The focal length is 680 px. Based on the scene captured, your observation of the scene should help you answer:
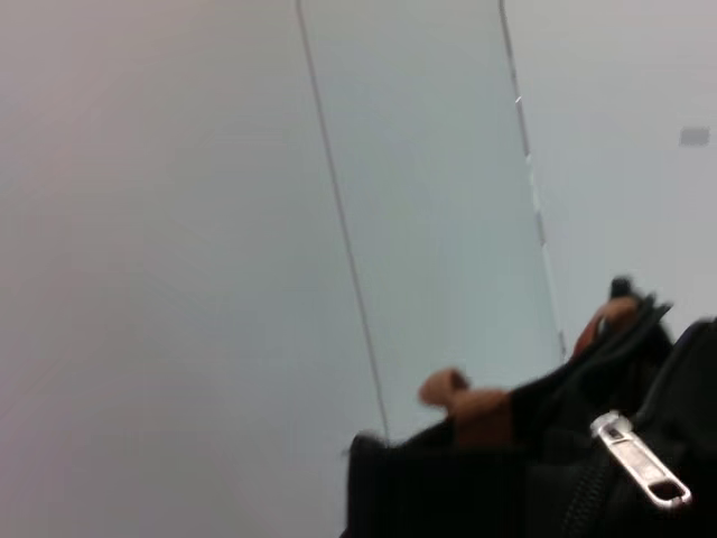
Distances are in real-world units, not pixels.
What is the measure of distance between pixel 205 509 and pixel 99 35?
0.349 meters

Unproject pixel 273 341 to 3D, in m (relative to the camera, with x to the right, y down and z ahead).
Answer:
(-0.065, 0.058, 0.572)

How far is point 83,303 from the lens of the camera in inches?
17.88

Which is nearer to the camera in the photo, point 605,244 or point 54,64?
point 54,64

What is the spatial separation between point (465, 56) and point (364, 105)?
22.8cm

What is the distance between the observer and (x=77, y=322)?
450 millimetres

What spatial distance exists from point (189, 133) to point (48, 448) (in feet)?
0.813

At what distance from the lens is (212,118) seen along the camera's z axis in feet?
1.800

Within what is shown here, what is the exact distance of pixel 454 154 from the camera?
0.809m

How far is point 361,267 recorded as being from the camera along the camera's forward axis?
0.663 meters

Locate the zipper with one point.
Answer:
(641,462)

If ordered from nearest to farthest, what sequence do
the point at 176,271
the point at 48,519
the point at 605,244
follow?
1. the point at 48,519
2. the point at 176,271
3. the point at 605,244

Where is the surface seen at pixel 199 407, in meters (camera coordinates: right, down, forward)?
(-0.113, 0.101, 0.512)

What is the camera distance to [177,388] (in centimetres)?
50.0

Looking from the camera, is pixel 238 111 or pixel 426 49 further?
pixel 426 49

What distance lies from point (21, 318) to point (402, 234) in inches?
15.64

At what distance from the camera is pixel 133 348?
0.477 metres

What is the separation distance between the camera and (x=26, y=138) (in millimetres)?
439
